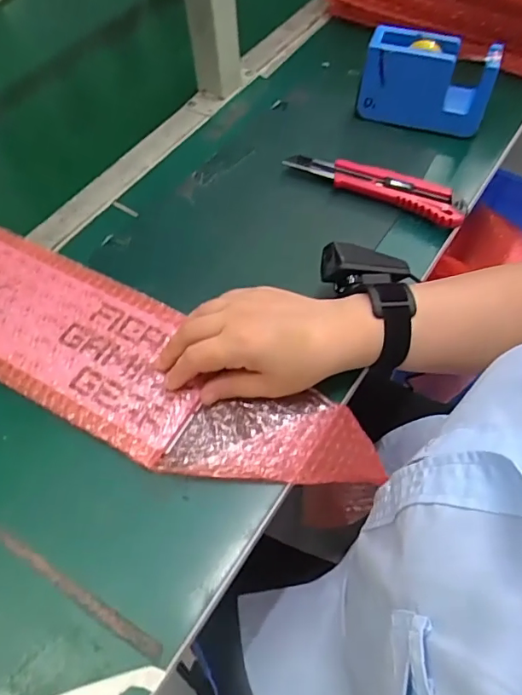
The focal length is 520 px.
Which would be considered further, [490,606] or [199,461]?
[199,461]

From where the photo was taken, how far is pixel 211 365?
367 millimetres

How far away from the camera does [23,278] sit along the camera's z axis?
46.2 cm

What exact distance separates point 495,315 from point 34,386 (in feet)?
1.162

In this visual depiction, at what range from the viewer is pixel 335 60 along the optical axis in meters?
0.628

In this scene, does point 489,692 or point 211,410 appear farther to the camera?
point 211,410

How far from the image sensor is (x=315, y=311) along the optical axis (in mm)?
379

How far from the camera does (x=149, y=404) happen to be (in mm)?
394

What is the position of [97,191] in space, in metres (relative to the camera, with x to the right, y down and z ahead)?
(-0.166, -0.159, 0.526)

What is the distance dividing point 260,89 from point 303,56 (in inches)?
3.12

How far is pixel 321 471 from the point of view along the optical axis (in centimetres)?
37.9

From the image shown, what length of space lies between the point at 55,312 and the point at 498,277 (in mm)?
364

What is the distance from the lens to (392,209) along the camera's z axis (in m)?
0.494

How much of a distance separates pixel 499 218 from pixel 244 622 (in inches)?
35.29

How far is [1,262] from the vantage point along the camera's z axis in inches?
18.59

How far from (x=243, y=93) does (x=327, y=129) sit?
113mm

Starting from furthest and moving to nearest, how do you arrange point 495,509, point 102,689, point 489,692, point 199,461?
point 199,461 > point 102,689 > point 495,509 > point 489,692

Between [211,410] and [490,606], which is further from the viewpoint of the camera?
[211,410]

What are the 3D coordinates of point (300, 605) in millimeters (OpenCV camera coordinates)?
(39, 254, 507)

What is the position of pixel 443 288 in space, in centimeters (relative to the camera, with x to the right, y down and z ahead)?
(14.2, -4.6, 40.0)

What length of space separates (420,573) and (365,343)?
17.0cm

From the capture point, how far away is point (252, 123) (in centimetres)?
57.2

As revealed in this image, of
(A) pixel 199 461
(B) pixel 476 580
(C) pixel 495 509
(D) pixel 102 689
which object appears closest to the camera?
(B) pixel 476 580
